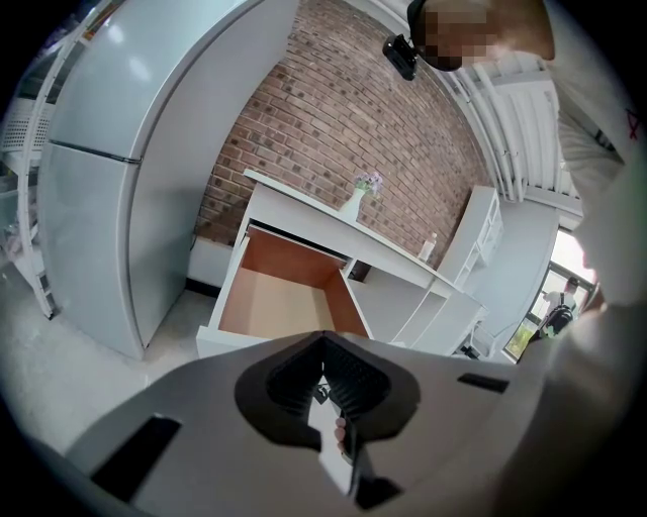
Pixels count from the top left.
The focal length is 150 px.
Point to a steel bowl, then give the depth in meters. not found
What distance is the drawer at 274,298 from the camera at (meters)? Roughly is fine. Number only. 0.37
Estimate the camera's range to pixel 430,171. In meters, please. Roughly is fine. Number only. 1.04
